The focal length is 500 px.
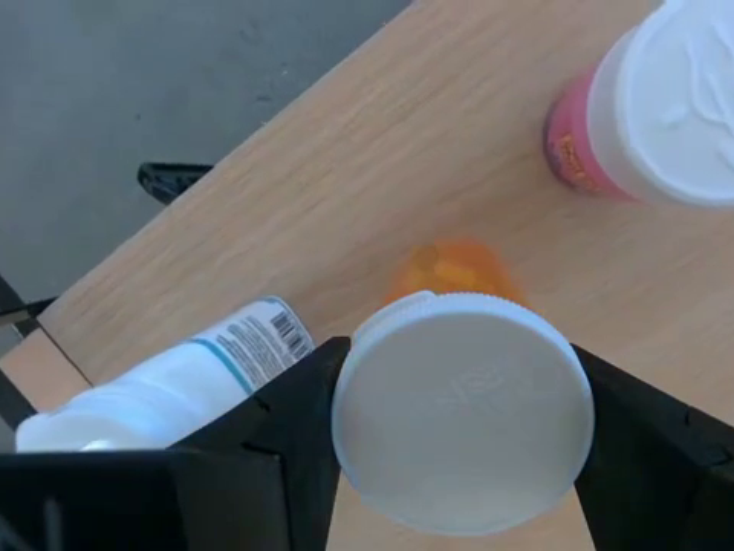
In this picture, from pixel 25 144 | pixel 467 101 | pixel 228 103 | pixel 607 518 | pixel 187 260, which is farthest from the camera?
pixel 25 144

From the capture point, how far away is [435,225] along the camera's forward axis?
0.163 metres

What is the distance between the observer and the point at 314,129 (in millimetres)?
163

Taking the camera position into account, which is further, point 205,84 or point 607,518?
point 205,84

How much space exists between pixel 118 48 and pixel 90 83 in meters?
0.096

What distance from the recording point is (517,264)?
0.161 metres

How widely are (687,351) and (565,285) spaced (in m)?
0.048

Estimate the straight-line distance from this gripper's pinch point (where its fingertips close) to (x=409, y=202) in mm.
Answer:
71

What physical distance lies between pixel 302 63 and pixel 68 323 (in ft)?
3.053

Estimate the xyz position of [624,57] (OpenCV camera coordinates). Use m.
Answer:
(0.044, -0.037, 0.080)

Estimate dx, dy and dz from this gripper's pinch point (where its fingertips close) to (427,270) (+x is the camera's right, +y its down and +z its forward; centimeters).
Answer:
(-0.4, -2.2, 2.5)

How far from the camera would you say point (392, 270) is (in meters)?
0.168

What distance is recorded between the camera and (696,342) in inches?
6.13

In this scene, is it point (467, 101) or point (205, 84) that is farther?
point (205, 84)

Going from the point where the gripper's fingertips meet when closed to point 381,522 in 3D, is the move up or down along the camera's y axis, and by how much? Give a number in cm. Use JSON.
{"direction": "down", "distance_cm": 7.4}

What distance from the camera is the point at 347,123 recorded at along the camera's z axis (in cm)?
16.1

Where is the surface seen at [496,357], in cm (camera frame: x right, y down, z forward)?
(2.1, 1.3, 7.7)

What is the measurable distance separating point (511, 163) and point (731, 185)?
0.080 metres

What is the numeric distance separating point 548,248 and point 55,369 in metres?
0.185

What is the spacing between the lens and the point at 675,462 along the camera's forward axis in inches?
2.25

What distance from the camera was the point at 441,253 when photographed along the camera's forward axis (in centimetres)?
13.8

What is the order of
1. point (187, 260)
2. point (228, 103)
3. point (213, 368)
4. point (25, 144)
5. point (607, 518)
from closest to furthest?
point (607, 518)
point (213, 368)
point (187, 260)
point (228, 103)
point (25, 144)

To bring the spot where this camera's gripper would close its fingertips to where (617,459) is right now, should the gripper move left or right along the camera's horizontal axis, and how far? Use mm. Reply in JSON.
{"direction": "right", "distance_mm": 17}

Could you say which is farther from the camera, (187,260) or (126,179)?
(126,179)

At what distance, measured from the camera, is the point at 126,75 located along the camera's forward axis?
42.12 inches

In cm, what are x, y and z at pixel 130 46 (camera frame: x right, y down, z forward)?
(-47.9, -46.7, 105.8)

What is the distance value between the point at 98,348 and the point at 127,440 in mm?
93
